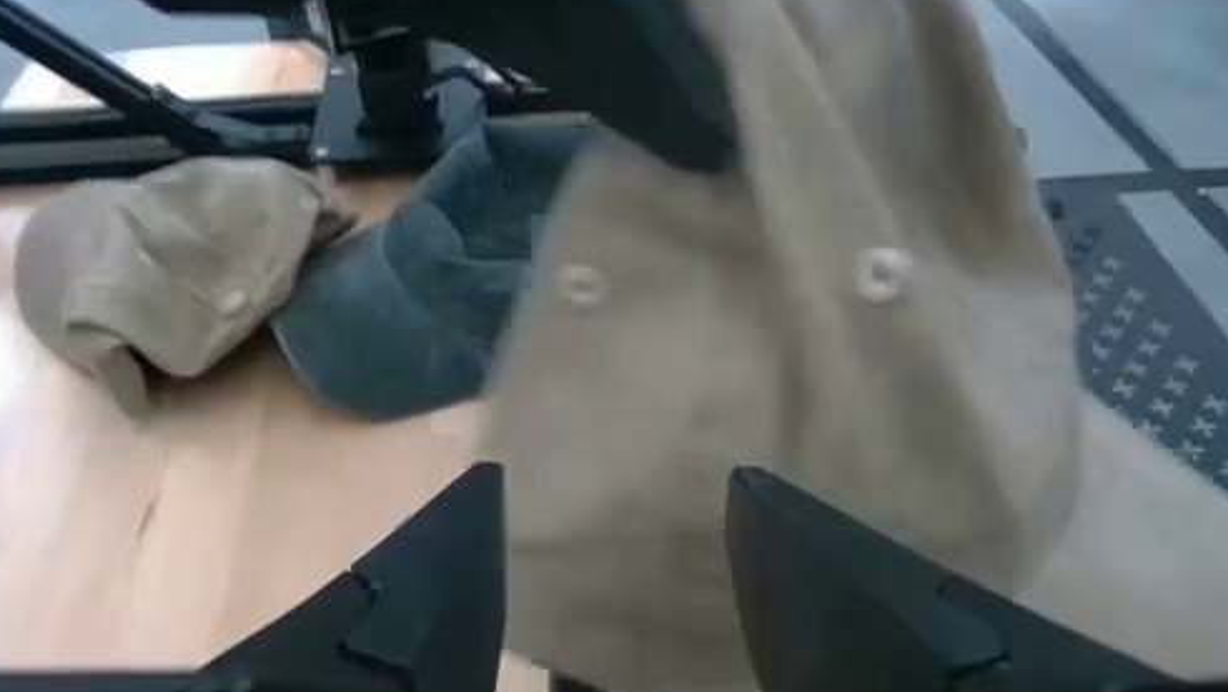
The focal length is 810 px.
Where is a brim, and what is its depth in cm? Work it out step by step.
Pixel: (377, 357)
Edges: (312, 265), (428, 409)
Span in the image = √((428 − 312)² + (409 − 265)²) = 185 px
Physical span ≈ 10.7 cm
Depth = focal length × physical span ÷ span in the image = 810 × 10.7 ÷ 185 = 46.8 cm
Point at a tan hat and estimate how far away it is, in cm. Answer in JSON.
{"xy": [161, 254], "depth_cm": 44.6}
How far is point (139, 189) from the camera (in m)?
0.467
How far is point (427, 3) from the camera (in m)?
0.172
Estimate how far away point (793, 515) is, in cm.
8.6
